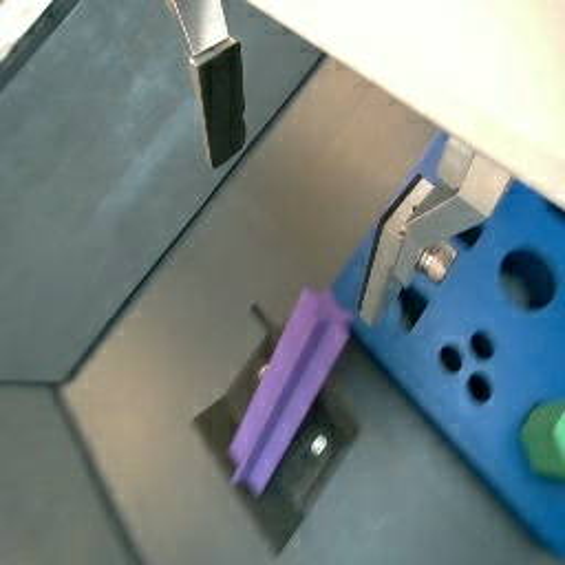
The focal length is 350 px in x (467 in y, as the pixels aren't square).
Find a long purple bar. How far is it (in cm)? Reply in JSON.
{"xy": [316, 332], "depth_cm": 24.6}
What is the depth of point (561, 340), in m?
0.27
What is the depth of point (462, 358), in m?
0.28
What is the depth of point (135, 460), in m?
0.37
